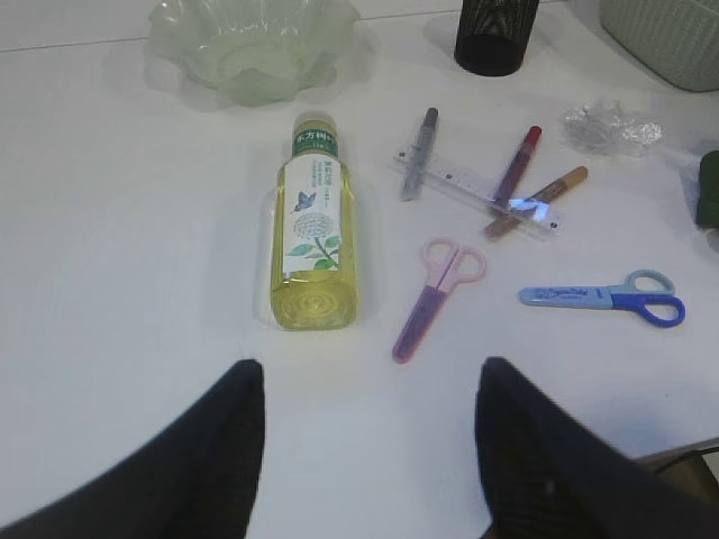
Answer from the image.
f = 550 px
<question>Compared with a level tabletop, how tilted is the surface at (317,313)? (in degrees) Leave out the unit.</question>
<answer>86</answer>
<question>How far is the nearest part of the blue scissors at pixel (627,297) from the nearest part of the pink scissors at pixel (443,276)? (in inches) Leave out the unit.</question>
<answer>1.3</answer>
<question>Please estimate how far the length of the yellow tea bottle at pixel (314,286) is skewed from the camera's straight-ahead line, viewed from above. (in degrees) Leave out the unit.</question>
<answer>4</answer>
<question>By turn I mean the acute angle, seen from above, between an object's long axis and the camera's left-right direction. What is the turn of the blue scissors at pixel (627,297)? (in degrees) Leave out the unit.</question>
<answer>1</answer>
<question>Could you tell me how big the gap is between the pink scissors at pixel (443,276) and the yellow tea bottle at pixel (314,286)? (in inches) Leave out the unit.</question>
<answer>1.3</answer>
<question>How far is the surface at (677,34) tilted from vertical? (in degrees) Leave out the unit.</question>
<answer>10</answer>
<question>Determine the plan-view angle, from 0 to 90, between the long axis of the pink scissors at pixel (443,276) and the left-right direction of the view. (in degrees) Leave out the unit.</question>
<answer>69</answer>
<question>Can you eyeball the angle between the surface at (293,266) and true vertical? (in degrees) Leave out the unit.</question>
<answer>76</answer>
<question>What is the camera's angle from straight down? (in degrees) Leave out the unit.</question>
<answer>38</answer>
